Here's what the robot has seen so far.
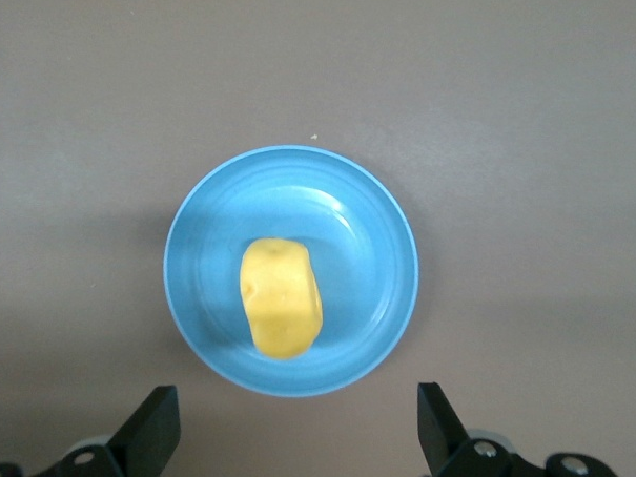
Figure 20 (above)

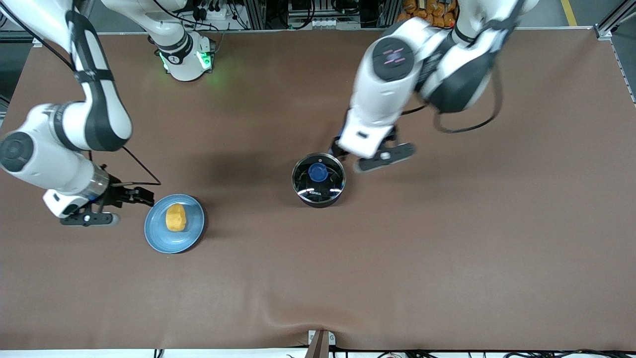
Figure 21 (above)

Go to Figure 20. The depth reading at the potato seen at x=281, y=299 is 28.8 centimeters.
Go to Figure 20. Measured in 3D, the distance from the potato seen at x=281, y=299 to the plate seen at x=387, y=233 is 9.6 centimeters.
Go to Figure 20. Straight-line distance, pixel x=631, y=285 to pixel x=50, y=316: 48.9 centimeters.
